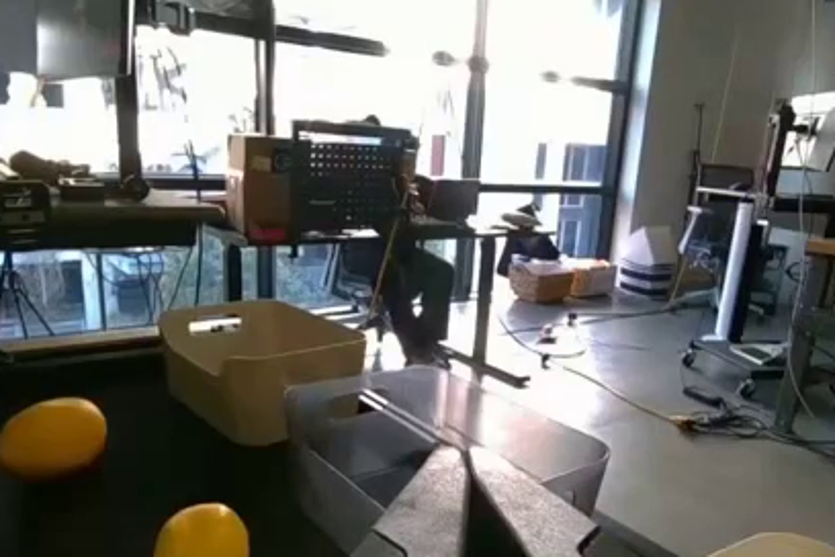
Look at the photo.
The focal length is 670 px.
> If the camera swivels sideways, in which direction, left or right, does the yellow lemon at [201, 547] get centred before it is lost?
left
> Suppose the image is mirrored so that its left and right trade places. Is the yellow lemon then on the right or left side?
right
